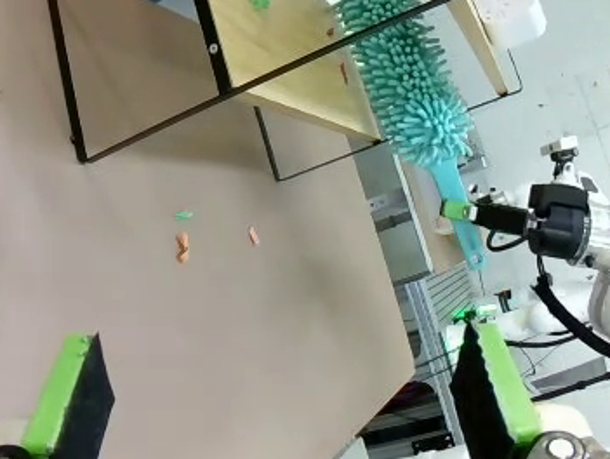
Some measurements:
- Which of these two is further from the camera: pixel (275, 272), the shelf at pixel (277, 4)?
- pixel (275, 272)
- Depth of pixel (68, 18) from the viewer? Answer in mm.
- 555 mm
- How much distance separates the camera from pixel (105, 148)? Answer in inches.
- 21.8 in
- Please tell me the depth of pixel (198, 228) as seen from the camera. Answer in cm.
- 65.9 cm
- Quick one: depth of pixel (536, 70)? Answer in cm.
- 342.1 cm
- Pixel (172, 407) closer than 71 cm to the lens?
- yes
